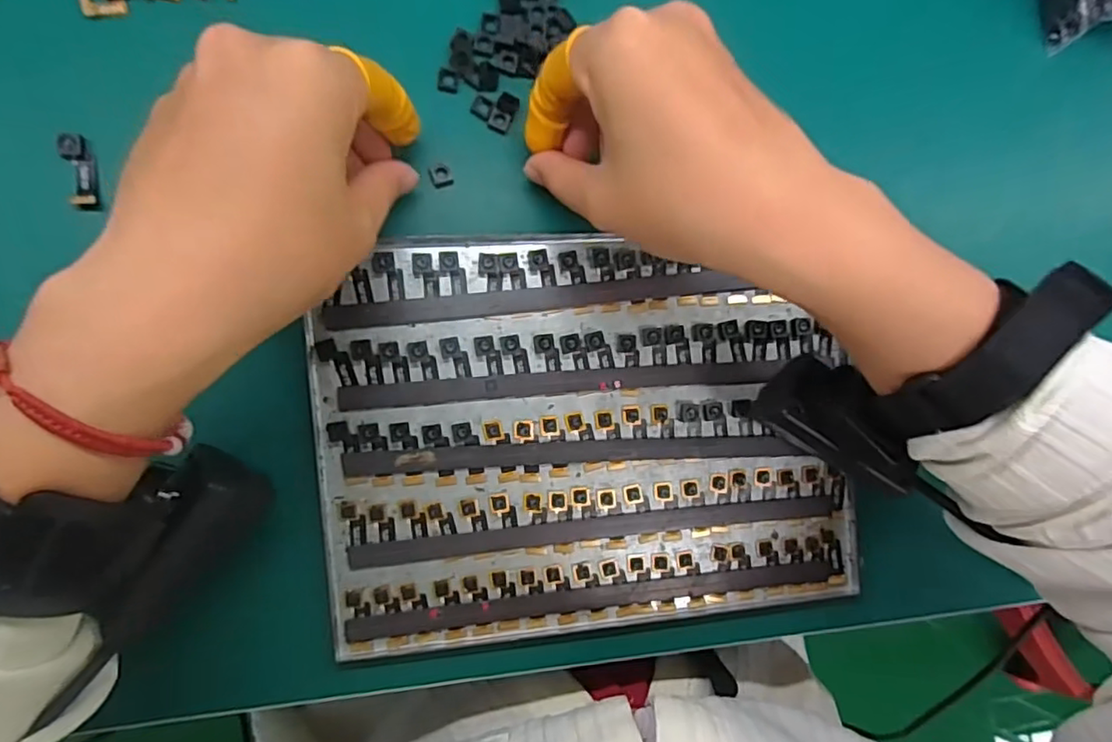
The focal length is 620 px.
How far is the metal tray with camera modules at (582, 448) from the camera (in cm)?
28.8
